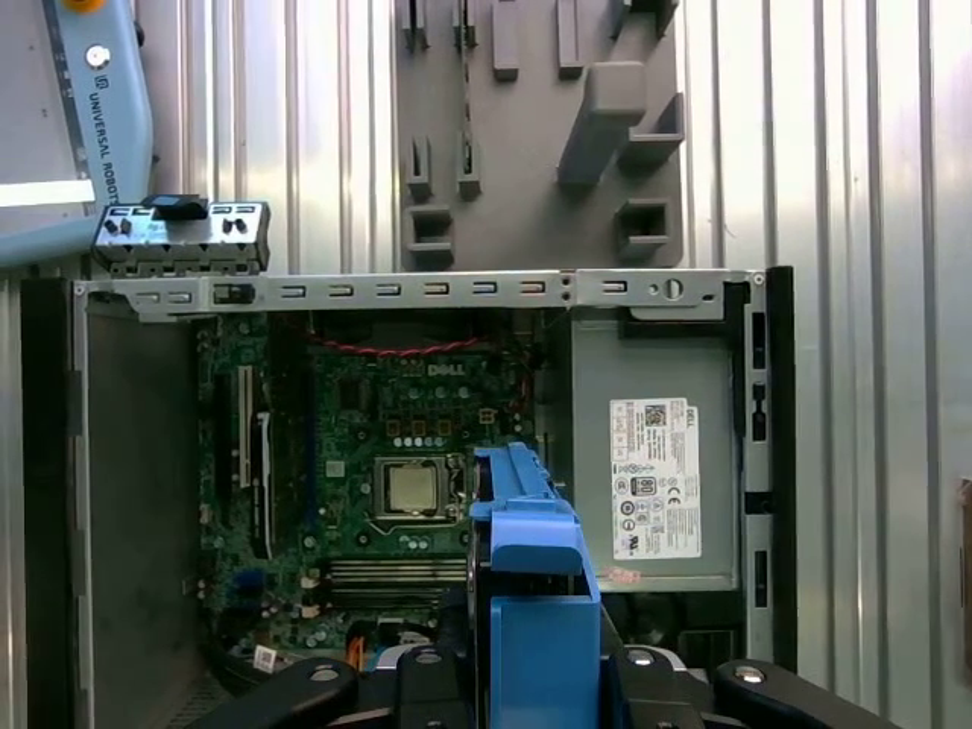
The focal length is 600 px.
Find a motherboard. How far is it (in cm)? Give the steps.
Location: (336, 444)
Endpoints: (360, 661), (367, 325)
Size in the image = sqrt((367 - 360)**2 + (661 - 325)**2) = 336 px
Real size ~ 22.6 cm
Distance = focal length * real size / size in the image = 600 * 22.6 / 336 = 40.4 cm
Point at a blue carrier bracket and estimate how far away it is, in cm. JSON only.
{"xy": [544, 637], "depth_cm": 11.3}
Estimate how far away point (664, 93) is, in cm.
44.0
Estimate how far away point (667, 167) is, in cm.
44.1
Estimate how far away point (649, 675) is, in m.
0.104
